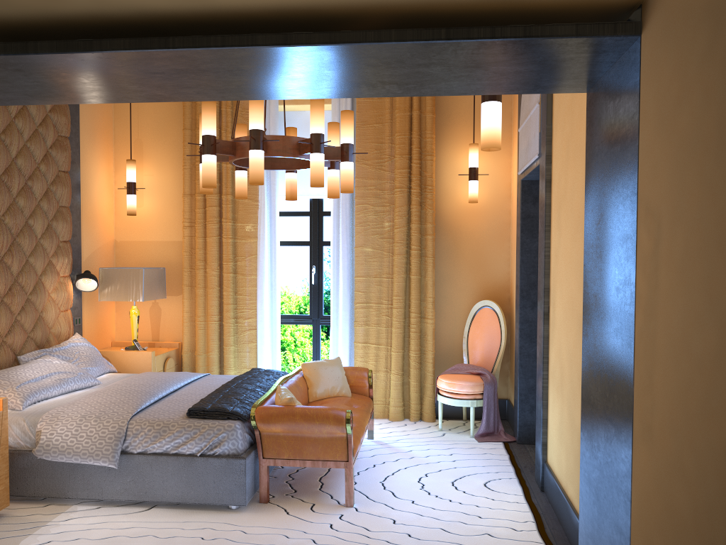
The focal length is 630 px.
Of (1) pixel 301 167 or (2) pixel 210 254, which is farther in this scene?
(2) pixel 210 254

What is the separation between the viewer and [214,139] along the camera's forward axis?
387 centimetres

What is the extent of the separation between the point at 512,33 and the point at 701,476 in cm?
120

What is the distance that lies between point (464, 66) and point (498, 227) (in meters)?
4.07

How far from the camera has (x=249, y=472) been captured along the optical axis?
3.78 metres

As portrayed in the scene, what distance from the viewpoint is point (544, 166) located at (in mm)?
4053

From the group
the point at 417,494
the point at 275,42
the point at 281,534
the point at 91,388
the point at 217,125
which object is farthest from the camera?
the point at 217,125

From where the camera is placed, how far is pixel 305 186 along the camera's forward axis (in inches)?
249

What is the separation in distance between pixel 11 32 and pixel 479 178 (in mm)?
4547

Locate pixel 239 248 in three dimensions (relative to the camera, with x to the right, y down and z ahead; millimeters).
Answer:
(-1178, -361, 6020)

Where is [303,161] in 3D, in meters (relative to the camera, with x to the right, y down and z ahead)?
(-0.42, -0.87, 4.43)

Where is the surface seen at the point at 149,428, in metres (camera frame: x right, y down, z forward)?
(-1.28, 0.86, 3.78)

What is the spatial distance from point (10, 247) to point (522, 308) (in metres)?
3.95

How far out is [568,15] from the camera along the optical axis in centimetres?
179

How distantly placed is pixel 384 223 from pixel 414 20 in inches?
160

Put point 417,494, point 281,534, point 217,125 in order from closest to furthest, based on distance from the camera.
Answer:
point 281,534
point 417,494
point 217,125

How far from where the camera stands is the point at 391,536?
11.2 ft

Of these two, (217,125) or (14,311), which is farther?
(217,125)

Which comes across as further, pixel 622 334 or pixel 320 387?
pixel 320 387

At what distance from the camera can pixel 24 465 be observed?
3.83 meters

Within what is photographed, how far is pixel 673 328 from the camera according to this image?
146 cm

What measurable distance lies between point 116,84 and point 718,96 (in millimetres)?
1846

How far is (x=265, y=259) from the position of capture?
19.7ft
